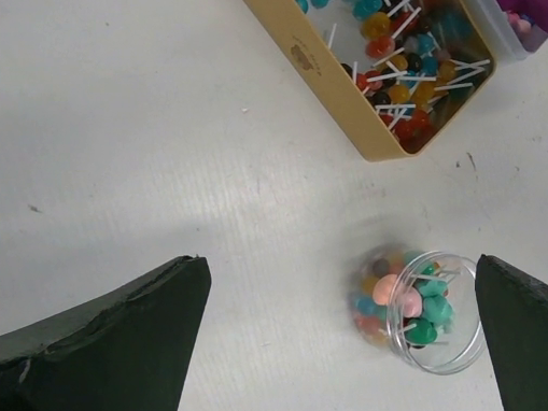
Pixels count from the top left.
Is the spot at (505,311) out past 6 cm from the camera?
Yes
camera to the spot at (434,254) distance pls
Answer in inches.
12.4
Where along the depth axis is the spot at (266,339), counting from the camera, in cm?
32.6
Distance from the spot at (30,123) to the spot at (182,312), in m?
0.199
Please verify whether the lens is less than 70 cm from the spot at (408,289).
Yes
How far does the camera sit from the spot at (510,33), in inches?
12.4
